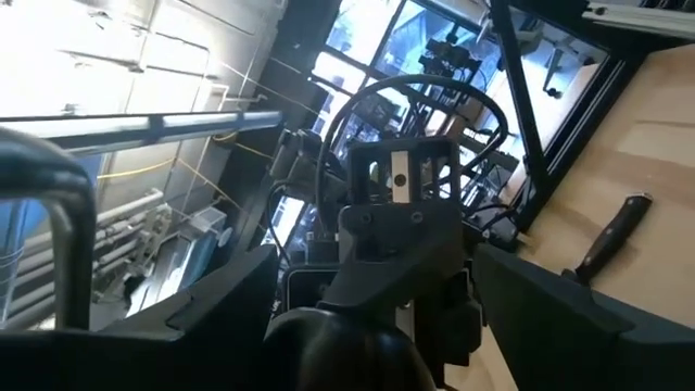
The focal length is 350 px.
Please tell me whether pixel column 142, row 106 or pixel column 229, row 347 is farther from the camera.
pixel column 142, row 106
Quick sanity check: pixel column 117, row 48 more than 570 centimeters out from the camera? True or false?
false
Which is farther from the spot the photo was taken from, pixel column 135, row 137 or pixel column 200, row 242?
pixel column 200, row 242
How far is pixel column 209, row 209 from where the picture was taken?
450 centimeters
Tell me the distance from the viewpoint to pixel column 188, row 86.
322 centimeters
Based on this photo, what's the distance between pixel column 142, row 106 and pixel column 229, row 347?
339 centimeters
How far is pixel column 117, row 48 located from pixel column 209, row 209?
235 centimeters
